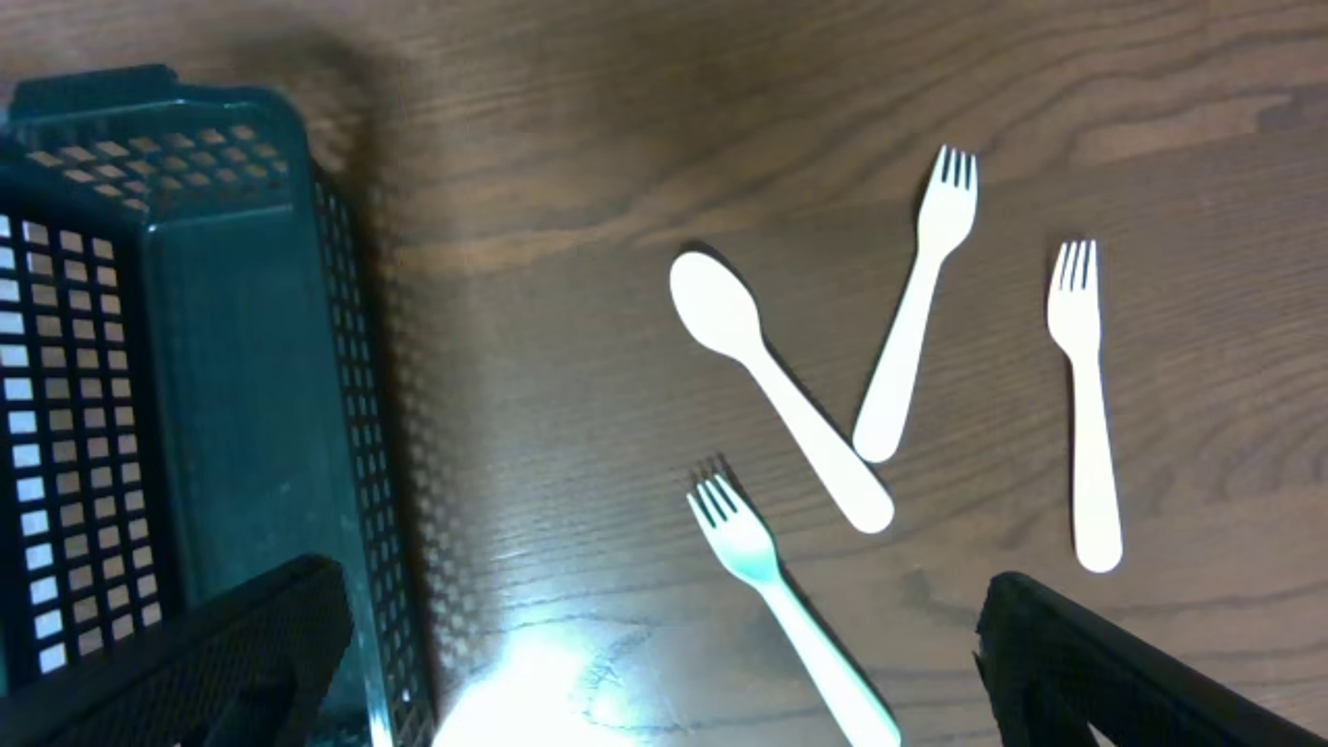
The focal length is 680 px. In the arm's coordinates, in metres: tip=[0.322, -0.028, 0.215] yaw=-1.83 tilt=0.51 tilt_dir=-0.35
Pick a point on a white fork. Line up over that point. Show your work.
White fork: pixel (947, 210)
Spot straight below the gripper: (635, 479)
Offset right in the image ≈ 0.149 m
Offset up in the image ≈ 0.129 m
Image right, in the arm's axes = (cos(yaw), sin(yaw)) = (cos(-1.83), sin(-1.83)) = (-0.256, -0.967)
Image up, in the arm's axes = (-sin(yaw), cos(yaw)) = (0.967, -0.256)
Move = offset right × image right + offset up × image up = 0.149 × (-0.256, -0.967) + 0.129 × (0.967, -0.256) = (0.087, -0.177) m
Target = tip + move = (0.322, -0.028) + (0.087, -0.177) = (0.409, -0.205) m
Distance to move = √(0.087² + (-0.177)²) = 0.197 m
Lined up to begin with (within 0.02 m)? 0.197 ≥ 0.02, so no
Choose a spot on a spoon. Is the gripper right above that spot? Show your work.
Spoon: pixel (712, 299)
Spot straight below the gripper: (635, 479)
Offset right in the image ≈ 0.035 m
Offset up in the image ≈ 0.085 m
Image right, in the arm's axes = (cos(yaw), sin(yaw)) = (cos(-1.83), sin(-1.83)) = (-0.256, -0.967)
Image up, in the arm's axes = (-sin(yaw), cos(yaw)) = (0.967, -0.256)
Move = offset right × image right + offset up × image up = 0.035 × (-0.256, -0.967) + 0.085 × (0.967, -0.256) = (0.073, -0.056) m
Target = tip + move = (0.322, -0.028) + (0.073, -0.056) = (0.395, -0.084) m
Distance to move = √(0.073² + (-0.056)²) = 0.092 m
Lined up (within 0.02 m)? 0.092 ≥ 0.02, so no
